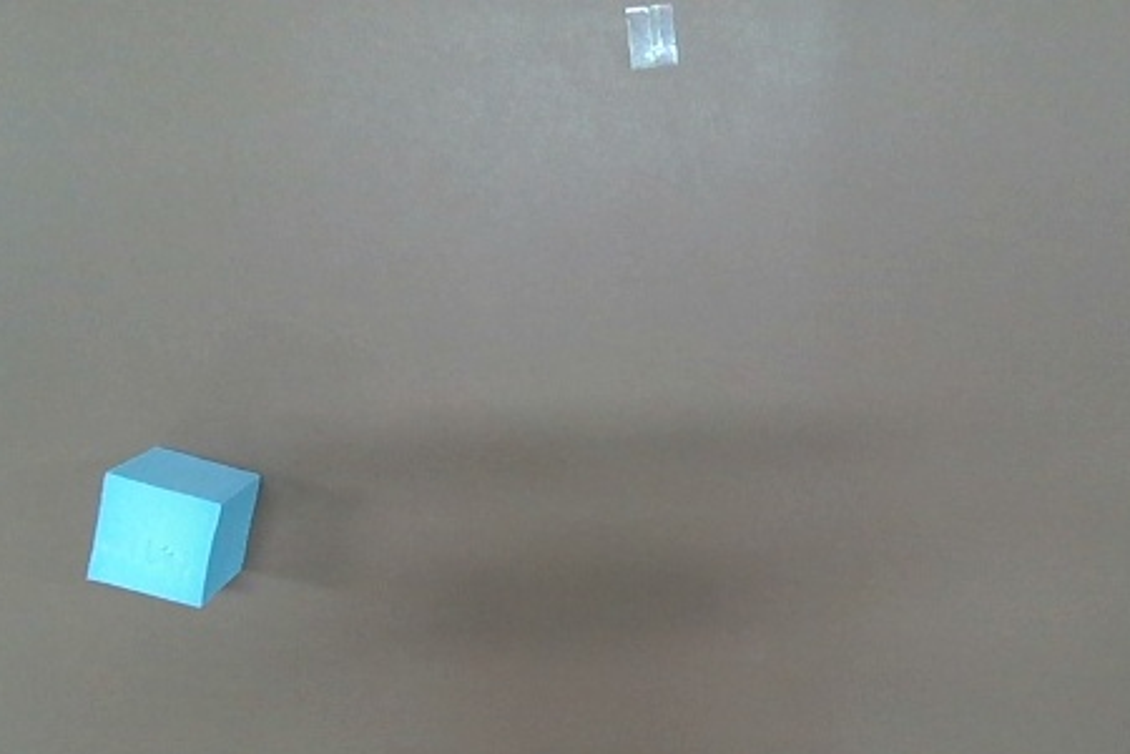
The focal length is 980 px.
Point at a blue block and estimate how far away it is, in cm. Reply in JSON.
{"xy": [174, 508], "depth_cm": 49.9}
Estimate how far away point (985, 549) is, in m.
0.56
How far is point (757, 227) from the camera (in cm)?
52.1
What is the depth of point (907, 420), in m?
0.55
